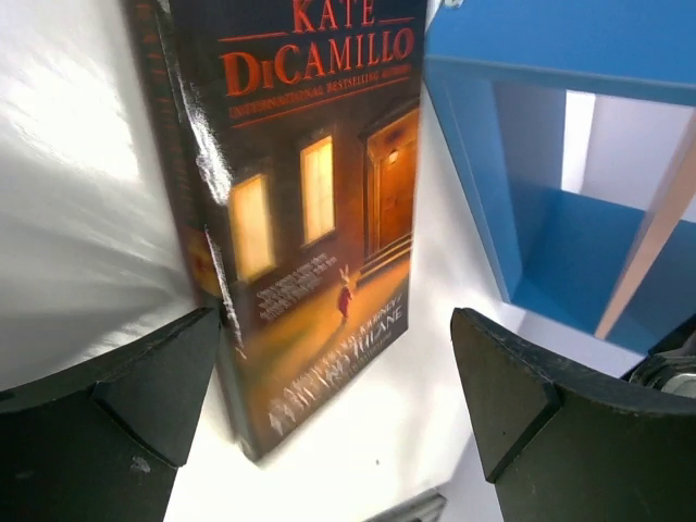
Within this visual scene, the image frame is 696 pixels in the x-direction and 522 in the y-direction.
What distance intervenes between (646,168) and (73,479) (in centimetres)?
96.5

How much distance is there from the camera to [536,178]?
0.482m

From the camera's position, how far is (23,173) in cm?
9.8

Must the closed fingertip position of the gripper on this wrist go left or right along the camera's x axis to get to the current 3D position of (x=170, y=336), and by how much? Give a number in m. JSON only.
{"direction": "left", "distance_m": 0.041}

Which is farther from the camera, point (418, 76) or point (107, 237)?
point (418, 76)

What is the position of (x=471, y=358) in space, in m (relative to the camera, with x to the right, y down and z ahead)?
(0.035, 0.027, 0.125)

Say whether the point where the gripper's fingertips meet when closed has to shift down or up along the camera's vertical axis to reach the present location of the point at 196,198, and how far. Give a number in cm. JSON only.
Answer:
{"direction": "up", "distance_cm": 3.7}

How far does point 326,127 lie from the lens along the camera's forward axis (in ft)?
0.514

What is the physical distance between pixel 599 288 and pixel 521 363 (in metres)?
0.579

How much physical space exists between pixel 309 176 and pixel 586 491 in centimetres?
12.7

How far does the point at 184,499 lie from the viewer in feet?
0.610

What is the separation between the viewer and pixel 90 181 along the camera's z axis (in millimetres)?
110

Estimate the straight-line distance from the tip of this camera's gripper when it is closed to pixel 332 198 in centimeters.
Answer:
5.1

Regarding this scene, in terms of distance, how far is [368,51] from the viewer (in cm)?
16.0

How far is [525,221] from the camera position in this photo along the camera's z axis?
0.508m

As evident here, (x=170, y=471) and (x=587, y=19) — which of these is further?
(x=587, y=19)

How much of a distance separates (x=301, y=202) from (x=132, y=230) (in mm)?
60

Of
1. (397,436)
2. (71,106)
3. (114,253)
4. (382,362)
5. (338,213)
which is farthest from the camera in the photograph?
(397,436)

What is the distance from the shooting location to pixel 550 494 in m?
0.078

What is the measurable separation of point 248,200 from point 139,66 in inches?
1.87

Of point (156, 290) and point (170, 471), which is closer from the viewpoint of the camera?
point (170, 471)

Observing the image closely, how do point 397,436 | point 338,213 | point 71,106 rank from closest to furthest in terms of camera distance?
point 71,106
point 338,213
point 397,436

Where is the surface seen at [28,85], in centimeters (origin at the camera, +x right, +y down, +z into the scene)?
(-7.1, -4.0, 9.3)

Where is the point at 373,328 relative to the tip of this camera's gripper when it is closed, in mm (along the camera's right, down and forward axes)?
(19, 20, 100)

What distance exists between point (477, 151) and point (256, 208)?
20.8 cm

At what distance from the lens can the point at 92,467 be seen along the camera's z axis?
0.077 meters

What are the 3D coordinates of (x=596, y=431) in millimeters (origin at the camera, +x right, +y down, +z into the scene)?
(36, 24, 62)
